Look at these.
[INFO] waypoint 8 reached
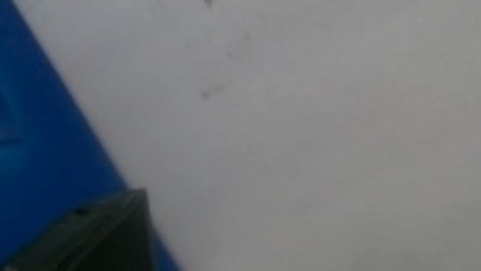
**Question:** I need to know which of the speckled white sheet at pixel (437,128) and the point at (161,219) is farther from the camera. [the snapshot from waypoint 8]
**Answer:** The point at (161,219).

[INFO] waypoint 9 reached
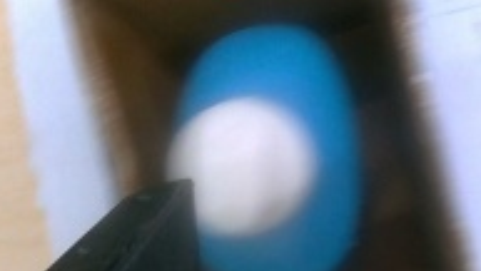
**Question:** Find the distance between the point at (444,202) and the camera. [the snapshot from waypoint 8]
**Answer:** 21.6 centimeters.

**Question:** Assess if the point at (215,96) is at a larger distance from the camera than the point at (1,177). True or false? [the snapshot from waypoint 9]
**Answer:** False.

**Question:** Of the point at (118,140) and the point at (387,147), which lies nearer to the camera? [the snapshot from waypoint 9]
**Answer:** The point at (118,140).

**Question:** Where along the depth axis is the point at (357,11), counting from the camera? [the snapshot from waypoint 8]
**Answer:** 22.3 centimeters.

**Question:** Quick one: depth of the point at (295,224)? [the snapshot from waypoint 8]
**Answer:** 23.8 centimeters.

